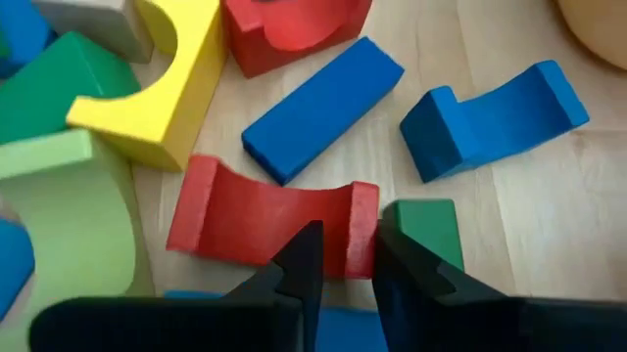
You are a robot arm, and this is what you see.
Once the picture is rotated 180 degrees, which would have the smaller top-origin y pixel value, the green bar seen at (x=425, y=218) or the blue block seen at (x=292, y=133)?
The green bar.
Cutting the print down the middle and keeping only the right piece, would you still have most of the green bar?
Yes.
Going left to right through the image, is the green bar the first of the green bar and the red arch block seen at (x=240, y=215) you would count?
No.
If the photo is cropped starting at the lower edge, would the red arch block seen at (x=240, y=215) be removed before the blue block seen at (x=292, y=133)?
Yes.
